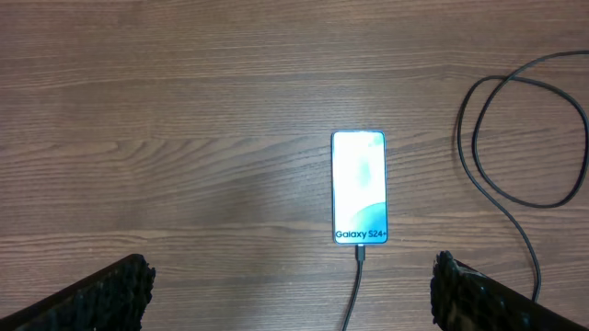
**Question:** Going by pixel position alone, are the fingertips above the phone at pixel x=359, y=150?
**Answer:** no

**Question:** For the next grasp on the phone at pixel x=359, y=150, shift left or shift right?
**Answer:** right

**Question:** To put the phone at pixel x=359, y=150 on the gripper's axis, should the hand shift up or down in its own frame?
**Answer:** down

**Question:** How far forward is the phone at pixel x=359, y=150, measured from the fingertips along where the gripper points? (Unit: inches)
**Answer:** roughly 12.4 in

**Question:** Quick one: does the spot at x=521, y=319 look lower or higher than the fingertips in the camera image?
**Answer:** lower

